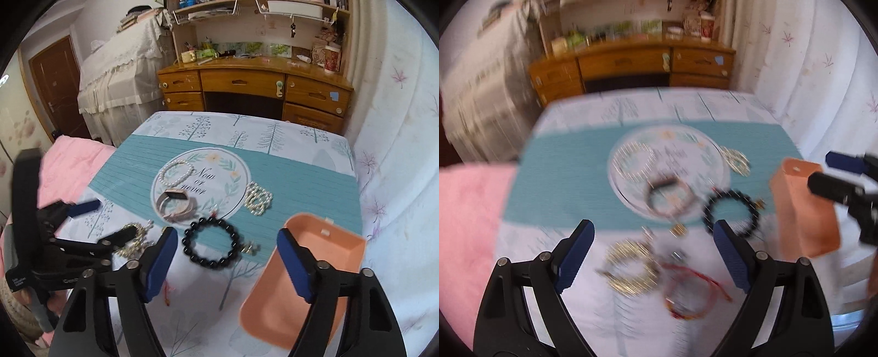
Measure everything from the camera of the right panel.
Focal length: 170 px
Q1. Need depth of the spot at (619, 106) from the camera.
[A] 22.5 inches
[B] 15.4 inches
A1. [B]

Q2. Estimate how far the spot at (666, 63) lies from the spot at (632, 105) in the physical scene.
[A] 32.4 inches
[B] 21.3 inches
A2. [B]

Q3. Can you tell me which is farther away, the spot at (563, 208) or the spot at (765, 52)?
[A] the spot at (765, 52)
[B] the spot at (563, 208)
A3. [A]

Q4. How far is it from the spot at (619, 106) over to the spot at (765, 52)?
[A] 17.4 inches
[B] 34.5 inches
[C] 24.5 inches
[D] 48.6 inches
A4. [C]

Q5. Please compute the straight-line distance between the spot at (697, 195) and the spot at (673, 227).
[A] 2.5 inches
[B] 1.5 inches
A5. [A]

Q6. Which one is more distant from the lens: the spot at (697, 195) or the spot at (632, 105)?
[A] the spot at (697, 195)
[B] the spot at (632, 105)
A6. [B]

